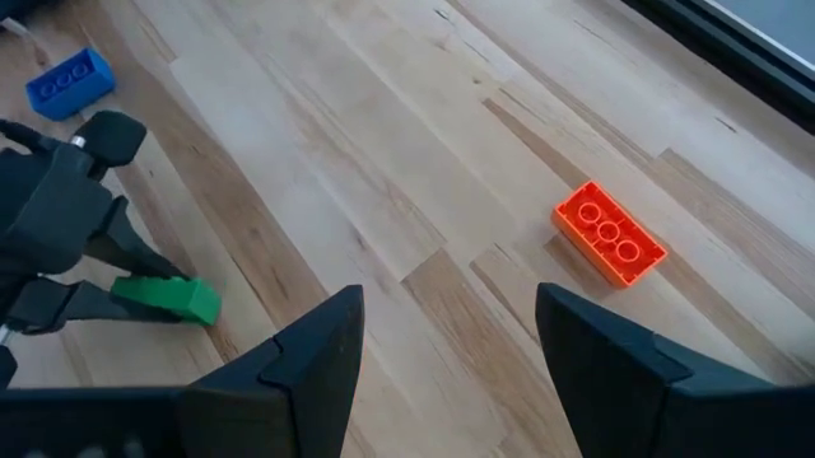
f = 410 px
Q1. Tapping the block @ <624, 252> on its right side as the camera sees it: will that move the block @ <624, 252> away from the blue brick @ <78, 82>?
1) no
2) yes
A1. 1)

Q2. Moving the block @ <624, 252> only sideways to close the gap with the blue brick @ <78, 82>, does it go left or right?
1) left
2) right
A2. 1)

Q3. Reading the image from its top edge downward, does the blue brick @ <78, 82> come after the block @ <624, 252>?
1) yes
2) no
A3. 2)

